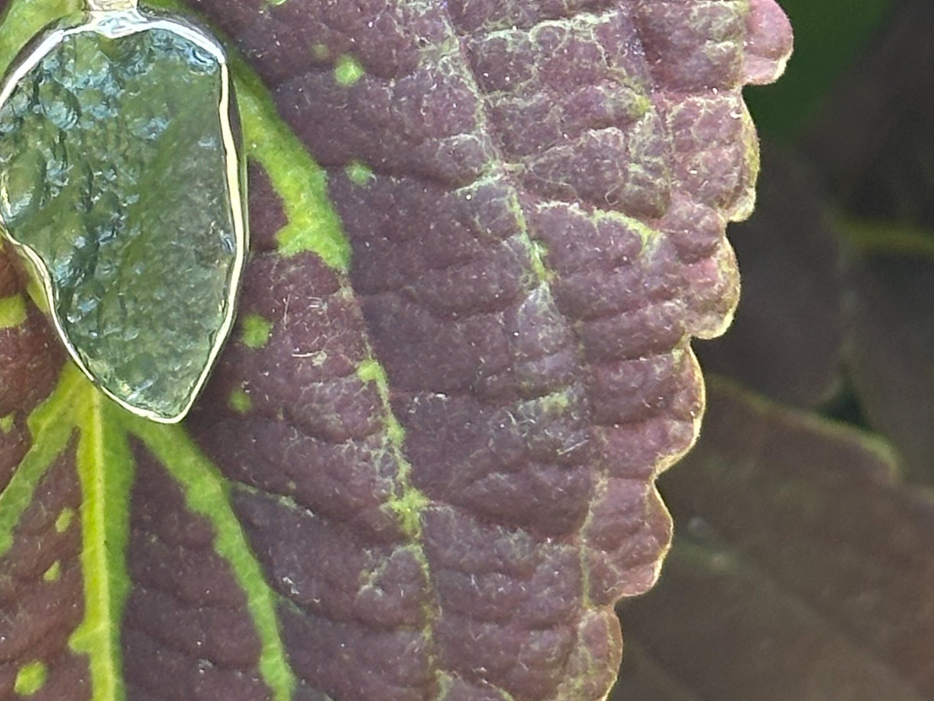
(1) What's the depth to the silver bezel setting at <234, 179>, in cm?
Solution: 15 cm from the camera.
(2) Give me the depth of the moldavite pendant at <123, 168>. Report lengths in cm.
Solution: The depth is 16 cm.
